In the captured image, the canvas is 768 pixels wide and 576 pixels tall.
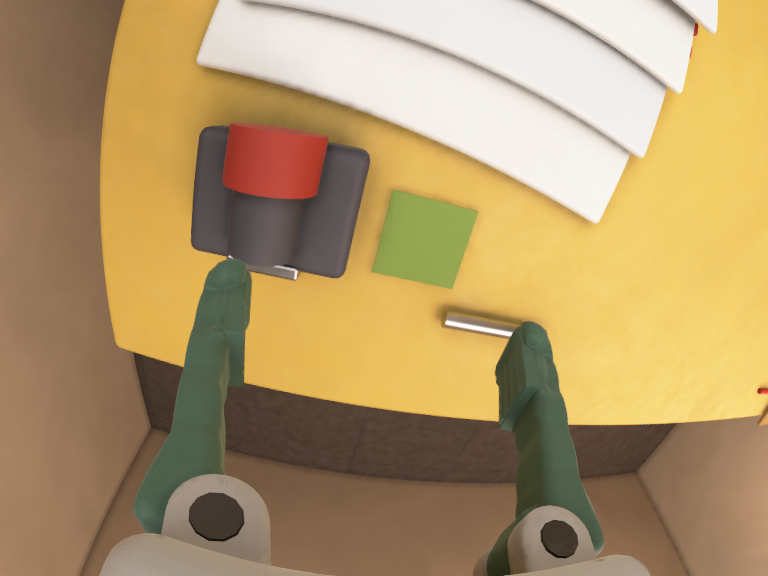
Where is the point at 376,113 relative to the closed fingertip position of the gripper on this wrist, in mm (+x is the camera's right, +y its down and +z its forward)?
(-6, -151, 121)

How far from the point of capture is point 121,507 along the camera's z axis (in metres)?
1.011

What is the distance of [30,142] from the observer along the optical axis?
48.9 centimetres

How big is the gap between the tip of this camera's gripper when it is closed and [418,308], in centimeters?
21.9

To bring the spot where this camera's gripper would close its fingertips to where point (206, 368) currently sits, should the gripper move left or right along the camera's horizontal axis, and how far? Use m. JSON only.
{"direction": "left", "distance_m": 0.043}

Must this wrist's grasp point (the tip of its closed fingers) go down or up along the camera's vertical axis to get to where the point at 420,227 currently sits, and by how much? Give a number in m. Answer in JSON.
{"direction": "up", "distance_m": 0.067}

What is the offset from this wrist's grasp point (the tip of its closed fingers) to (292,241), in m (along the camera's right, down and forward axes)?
(-0.063, -0.046, 0.104)

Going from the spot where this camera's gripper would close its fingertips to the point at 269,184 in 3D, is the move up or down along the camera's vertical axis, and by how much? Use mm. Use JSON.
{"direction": "up", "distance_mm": 75}

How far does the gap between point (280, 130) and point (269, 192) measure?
0.042 meters

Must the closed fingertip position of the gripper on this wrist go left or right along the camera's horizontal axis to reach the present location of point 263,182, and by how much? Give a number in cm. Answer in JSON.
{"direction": "left", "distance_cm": 7.2}

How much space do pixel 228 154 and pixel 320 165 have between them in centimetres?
6.1

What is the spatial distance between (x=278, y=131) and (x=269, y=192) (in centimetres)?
3.7

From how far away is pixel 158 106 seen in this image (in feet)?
0.823

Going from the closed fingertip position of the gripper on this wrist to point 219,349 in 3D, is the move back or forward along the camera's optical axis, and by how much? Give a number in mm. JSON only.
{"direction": "back", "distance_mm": 50}

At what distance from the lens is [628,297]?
0.357m

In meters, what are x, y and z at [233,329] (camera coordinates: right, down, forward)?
(-0.041, 0.011, 0.091)

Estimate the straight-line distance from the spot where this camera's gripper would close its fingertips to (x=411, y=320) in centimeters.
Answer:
22.5

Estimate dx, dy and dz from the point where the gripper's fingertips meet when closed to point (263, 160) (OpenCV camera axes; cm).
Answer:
(-7.0, -8.8, 5.6)

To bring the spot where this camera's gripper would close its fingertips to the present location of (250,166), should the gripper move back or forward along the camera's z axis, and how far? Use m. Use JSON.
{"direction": "forward", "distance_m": 0.058}

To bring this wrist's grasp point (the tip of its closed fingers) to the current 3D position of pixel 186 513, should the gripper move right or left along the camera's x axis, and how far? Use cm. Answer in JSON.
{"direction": "left", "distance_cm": 3.2}
